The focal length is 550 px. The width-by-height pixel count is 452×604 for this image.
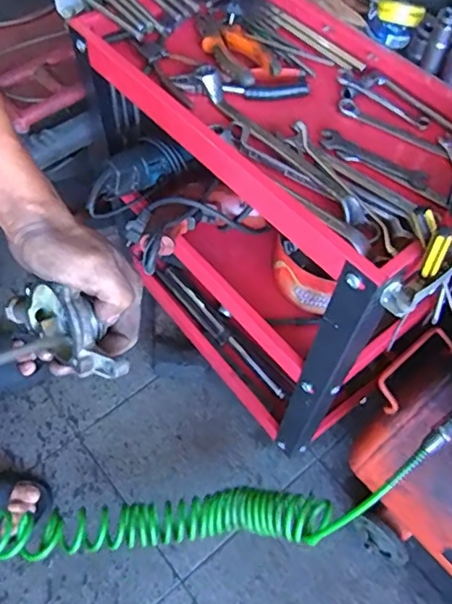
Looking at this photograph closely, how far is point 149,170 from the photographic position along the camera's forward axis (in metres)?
0.773

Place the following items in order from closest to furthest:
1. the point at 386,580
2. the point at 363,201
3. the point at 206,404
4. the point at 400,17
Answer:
the point at 363,201 < the point at 400,17 < the point at 386,580 < the point at 206,404

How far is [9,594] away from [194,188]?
26.06 inches

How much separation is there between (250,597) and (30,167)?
2.380 ft

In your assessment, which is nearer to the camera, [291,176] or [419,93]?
[291,176]

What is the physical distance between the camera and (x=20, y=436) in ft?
3.059

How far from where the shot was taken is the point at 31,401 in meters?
0.959

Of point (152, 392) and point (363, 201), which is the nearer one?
point (363, 201)

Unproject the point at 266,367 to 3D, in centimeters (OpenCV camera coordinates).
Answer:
(6.9, 11.0, 92.7)

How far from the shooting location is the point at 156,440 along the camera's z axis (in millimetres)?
940

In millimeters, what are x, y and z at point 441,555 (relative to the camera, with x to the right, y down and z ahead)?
(277, 327, 713)

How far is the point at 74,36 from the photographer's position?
64.4 cm

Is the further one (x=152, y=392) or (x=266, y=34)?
(x=152, y=392)

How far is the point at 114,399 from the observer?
97.2 cm

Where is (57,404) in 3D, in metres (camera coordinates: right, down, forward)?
(-0.298, 0.181, 0.960)

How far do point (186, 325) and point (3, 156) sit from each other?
2.045ft

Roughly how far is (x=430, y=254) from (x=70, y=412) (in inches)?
27.77

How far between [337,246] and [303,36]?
34.7cm

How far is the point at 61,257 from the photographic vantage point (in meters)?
0.357

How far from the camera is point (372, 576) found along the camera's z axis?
85.0 centimetres

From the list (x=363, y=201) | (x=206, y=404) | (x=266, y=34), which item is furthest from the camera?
(x=206, y=404)

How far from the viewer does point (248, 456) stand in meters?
0.932

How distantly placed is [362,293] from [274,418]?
0.434m
